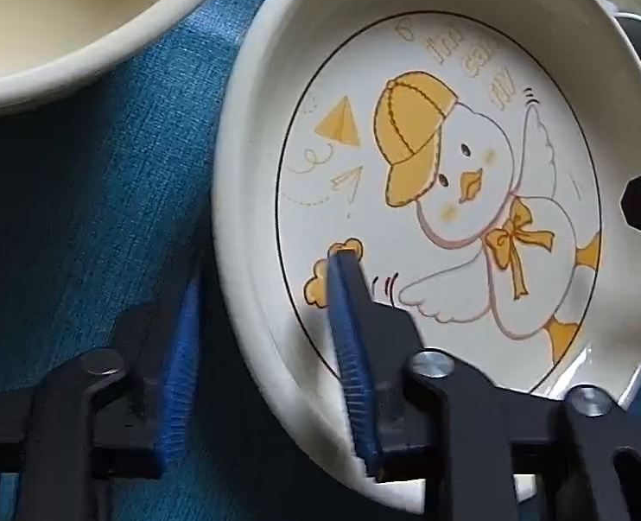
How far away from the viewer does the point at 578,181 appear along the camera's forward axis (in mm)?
177

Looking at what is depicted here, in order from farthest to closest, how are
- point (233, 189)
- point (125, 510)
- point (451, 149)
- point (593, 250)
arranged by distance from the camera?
point (593, 250) > point (451, 149) > point (125, 510) > point (233, 189)

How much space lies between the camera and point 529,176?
16.7cm

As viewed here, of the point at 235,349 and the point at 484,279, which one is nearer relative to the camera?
the point at 235,349

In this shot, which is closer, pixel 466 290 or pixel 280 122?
pixel 280 122

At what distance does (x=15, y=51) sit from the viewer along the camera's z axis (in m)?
0.104

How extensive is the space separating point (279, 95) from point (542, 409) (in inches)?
3.57

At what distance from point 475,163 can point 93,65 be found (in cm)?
12.3

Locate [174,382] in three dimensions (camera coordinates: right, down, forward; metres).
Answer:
(-0.023, 0.021, 0.083)

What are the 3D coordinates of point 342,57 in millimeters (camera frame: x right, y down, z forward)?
(7, -54, 137)

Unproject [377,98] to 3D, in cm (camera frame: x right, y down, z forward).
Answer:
(1.6, -4.4, 14.2)

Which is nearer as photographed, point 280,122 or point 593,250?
point 280,122

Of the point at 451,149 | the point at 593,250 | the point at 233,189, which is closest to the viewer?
the point at 233,189

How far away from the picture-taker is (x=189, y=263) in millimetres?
110

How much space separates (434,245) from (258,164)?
59 mm

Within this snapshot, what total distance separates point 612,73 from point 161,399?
0.180 meters

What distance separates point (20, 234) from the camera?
0.110m

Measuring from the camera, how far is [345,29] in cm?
13.4

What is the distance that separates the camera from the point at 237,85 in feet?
0.322

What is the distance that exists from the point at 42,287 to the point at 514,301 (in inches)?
5.32

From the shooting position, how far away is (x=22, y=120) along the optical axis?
108 mm

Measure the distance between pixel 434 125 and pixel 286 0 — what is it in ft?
0.214

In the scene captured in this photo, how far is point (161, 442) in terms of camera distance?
7.3 cm
